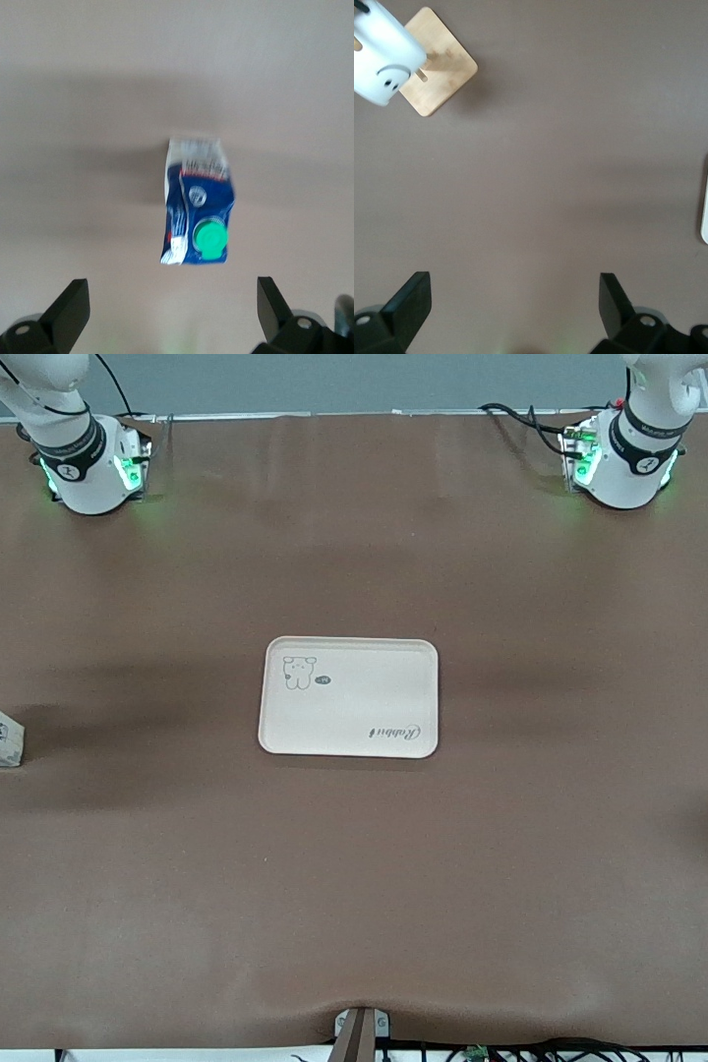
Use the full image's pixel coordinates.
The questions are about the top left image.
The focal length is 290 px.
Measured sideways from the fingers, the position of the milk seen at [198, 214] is 1.7 centimeters to the right.
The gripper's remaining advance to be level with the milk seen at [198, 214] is 9.1 centimeters.
